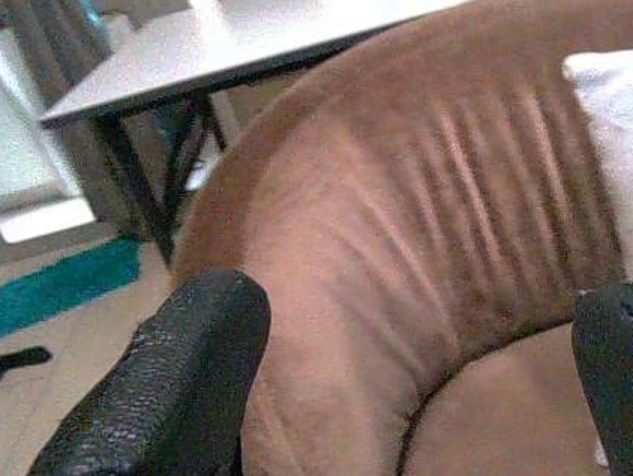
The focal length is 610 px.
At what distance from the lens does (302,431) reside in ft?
1.799

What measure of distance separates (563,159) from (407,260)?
0.211 m

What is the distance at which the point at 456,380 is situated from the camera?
71.7 centimetres

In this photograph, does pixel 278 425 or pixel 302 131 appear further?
pixel 302 131

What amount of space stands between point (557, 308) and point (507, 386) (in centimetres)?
11.5

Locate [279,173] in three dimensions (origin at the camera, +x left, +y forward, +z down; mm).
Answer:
(35, 632, -65)

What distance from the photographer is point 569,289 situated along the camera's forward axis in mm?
695

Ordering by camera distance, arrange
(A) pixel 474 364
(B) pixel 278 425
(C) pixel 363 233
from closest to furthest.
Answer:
1. (B) pixel 278 425
2. (C) pixel 363 233
3. (A) pixel 474 364

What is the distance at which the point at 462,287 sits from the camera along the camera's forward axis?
0.692 metres

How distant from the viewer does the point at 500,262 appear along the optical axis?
0.689 m

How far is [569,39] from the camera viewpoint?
66.9 cm

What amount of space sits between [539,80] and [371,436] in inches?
16.95

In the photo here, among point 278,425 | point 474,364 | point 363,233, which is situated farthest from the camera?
point 474,364

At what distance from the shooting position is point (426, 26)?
0.723m

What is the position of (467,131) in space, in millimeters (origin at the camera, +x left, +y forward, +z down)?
(-171, 676, -119)

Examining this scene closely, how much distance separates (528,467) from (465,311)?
0.641ft

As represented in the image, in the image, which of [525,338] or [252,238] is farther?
[525,338]

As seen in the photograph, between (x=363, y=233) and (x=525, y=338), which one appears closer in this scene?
(x=363, y=233)

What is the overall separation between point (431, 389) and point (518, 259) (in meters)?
0.185

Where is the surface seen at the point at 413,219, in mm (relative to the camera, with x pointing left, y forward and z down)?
(-109, 670, -19)

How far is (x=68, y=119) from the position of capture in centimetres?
87.8

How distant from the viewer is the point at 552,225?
68.1 cm

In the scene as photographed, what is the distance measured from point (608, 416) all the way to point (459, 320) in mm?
638
